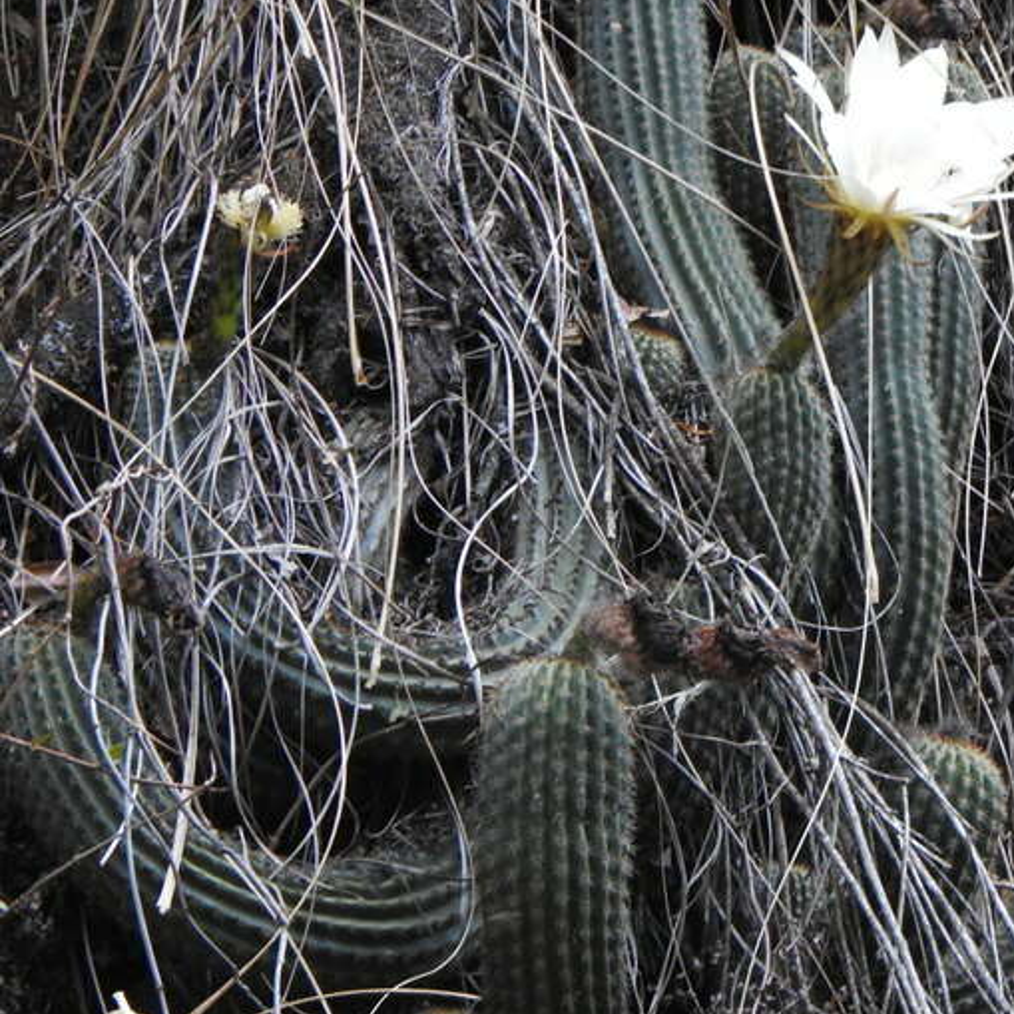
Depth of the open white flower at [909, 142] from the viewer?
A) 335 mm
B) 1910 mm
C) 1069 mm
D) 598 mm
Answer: C)
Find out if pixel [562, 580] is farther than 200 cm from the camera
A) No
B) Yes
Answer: A)
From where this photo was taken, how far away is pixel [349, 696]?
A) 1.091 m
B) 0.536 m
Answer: A)
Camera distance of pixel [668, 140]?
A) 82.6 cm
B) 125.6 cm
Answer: B)
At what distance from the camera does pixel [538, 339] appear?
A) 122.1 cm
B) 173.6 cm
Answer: A)
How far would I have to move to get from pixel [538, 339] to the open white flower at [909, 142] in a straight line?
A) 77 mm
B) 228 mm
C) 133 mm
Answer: B)
